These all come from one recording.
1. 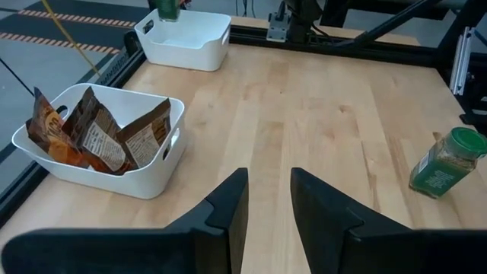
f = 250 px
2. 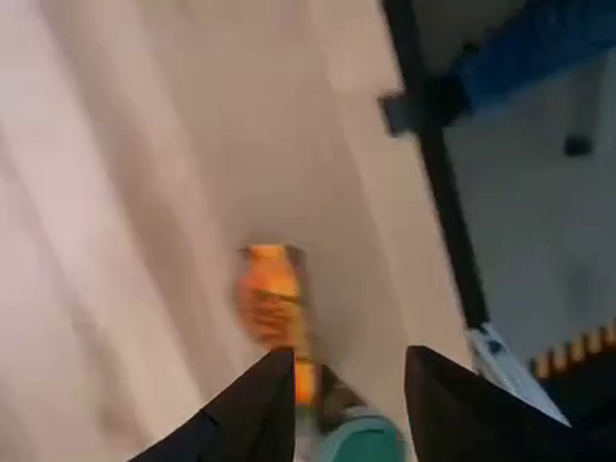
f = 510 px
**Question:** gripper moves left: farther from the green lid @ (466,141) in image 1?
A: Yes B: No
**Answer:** A

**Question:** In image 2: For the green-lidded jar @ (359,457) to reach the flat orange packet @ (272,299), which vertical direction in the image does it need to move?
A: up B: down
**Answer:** A

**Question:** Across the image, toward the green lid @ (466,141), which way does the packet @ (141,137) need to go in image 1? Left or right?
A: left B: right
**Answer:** B

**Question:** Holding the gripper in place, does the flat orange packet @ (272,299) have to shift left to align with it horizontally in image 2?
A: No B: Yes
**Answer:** A

